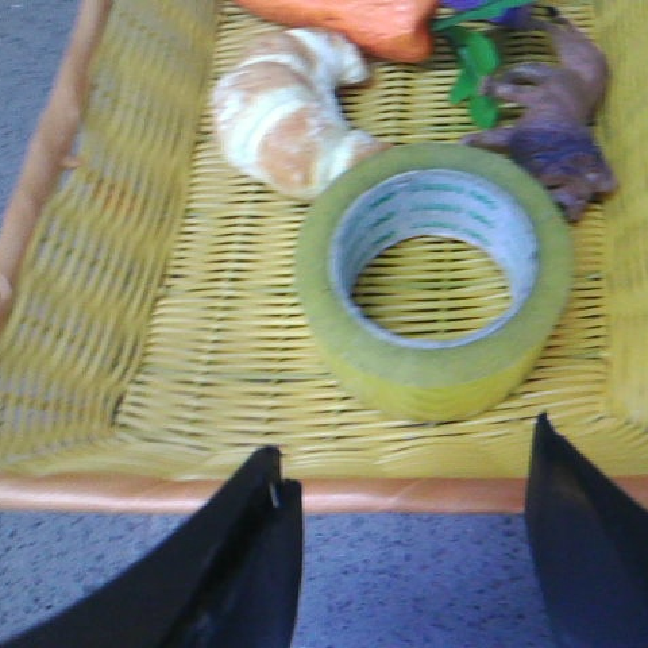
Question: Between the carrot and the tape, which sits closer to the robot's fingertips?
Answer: tape

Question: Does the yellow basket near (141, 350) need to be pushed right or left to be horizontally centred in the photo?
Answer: right

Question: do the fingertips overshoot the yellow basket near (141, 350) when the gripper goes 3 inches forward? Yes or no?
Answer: no

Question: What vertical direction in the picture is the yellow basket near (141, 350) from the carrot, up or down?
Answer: down

